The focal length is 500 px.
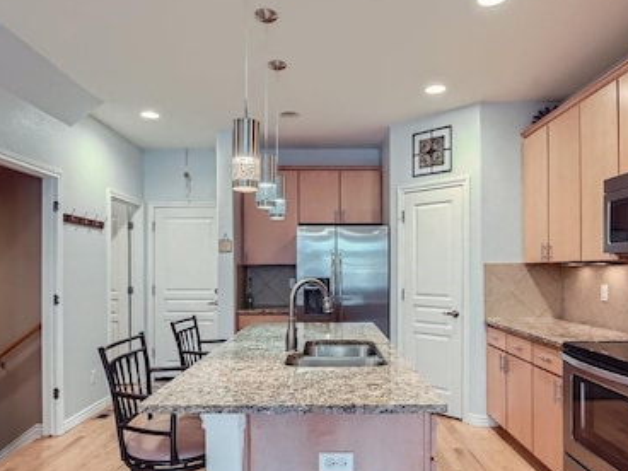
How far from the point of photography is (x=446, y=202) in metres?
4.21

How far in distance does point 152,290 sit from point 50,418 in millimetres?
2004

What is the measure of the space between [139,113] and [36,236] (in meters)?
1.32

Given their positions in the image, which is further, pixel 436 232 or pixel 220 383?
pixel 436 232

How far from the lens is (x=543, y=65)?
10.8 feet

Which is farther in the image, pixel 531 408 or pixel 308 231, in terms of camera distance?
pixel 308 231

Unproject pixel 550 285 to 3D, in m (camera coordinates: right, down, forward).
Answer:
(1.88, 0.41, 3.88)

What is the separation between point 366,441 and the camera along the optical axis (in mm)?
1551

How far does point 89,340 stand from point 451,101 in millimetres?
3675

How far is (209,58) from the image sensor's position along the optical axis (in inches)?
126

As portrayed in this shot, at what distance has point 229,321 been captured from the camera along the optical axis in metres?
4.71

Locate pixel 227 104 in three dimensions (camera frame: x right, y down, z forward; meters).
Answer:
(-0.69, -1.04, 4.11)

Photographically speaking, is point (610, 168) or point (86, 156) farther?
point (86, 156)

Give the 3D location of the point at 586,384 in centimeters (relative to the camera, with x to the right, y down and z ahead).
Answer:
(133, 73, 235)

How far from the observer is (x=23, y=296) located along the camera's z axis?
164 inches

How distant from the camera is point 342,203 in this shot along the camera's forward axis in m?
5.16

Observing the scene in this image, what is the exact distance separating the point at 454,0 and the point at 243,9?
1057 millimetres

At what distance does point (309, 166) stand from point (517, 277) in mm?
2424

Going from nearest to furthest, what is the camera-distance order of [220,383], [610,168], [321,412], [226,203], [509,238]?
[321,412]
[220,383]
[610,168]
[509,238]
[226,203]

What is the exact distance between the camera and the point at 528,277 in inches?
153

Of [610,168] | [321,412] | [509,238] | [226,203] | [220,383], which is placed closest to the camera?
[321,412]

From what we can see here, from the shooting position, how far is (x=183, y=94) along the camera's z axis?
152 inches

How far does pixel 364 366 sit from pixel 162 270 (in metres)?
4.11
